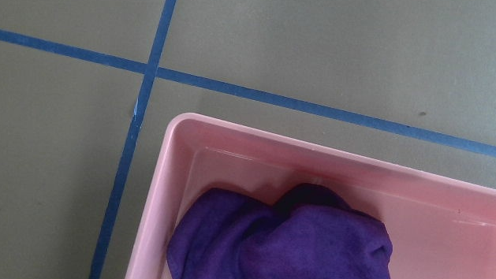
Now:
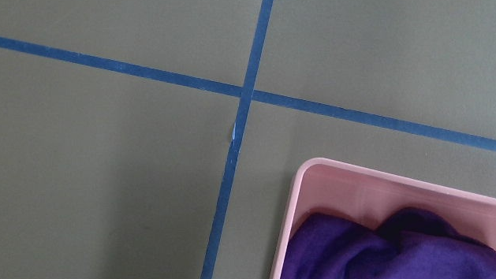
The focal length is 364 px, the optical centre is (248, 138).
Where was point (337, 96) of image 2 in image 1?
[239, 76]
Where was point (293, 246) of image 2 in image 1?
[186, 219]
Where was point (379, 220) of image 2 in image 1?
[276, 195]
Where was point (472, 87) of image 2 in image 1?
[368, 71]
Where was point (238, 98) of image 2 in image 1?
[142, 75]
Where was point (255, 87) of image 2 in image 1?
[159, 65]
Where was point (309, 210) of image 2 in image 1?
[208, 185]
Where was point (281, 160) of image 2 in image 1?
hidden
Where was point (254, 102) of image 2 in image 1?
[158, 79]
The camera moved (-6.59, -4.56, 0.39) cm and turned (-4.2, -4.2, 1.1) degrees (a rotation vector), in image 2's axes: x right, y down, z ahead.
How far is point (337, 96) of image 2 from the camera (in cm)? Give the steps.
Same point in image 1: (239, 76)
Lens distortion: small
Without the rotation = (239, 76) rotated by (4.2, 4.2, -1.1) degrees = (264, 48)
Parallax in x = 264 − 337 = -73 px
Pixels from centre = 264 − 248 = 16 px
Depth = (focal length × move right − pixels from centre × move ahead) / parallax = (364 × (-6.59) − 16 × 0.39) / (-73) = (-2398.76 − 6.24) / (-73) = -2405 / (-73) = 32.9 cm
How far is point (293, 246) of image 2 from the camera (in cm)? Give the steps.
Same point in image 1: (186, 219)
Lens distortion: small
Without the rotation = (186, 219) rotated by (4.2, 4.2, -1.1) degrees = (215, 192)
Parallax in x = 215 − 293 = -78 px
Pixels from centre = 215 − 248 = -33 px
Depth = (focal length × move right − pixels from centre × move ahead) / parallax = (364 × (-6.59) − (-33) × 0.39) / (-78) = (-2398.76 − (-12.87)) / (-78) = -2385.89 / (-78) = 30.6 cm
